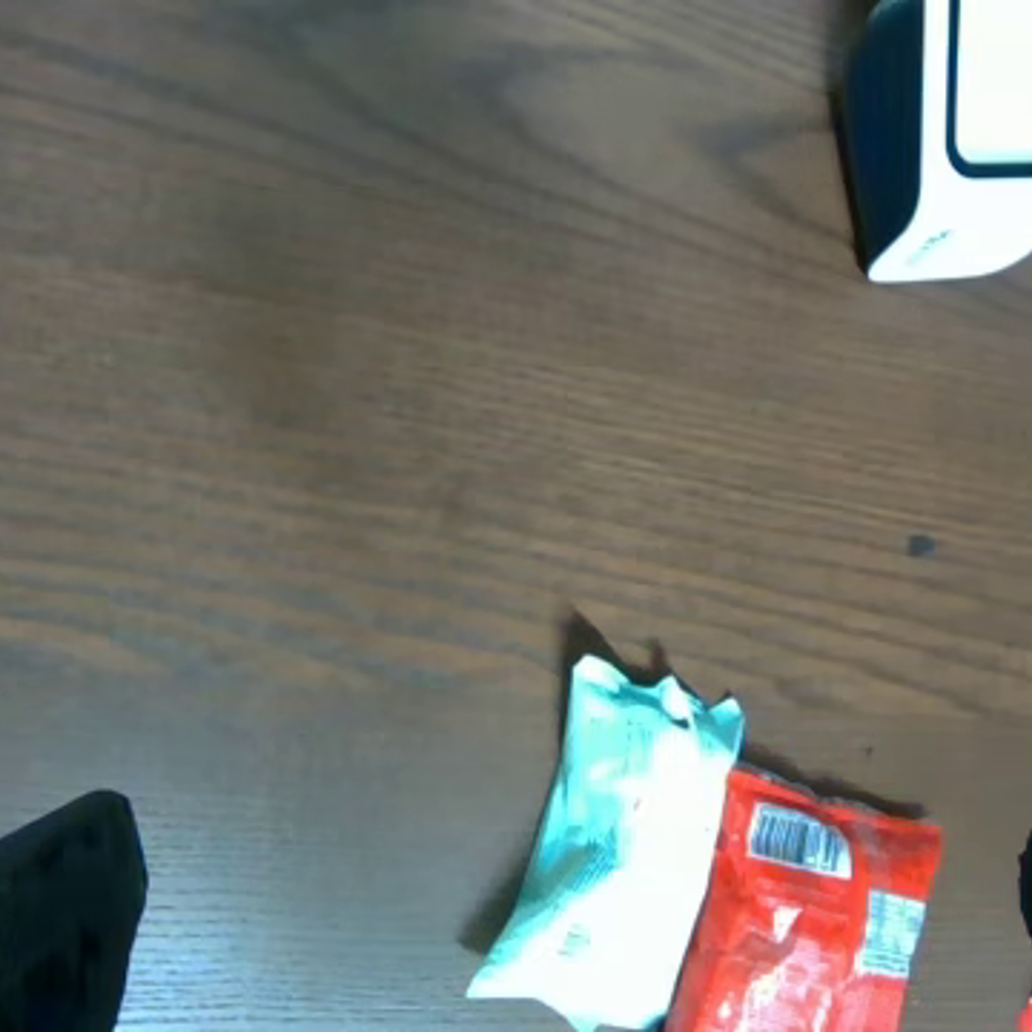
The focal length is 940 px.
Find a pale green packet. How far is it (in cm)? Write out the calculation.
Pixel: (589, 947)
Opposite edges: (542, 827), (705, 881)
Span in pixels = sqrt((705 - 542)^2 + (881 - 827)^2) = 172 px
Physical span ≈ 6.7 cm
Depth = focal length * physical span / span in pixels = 940 * 6.7 / 172 = 36.6 cm
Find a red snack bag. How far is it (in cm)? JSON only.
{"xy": [827, 864], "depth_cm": 36.5}
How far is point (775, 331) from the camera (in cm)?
42.3
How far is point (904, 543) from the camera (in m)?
0.431
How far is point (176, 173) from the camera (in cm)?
35.0
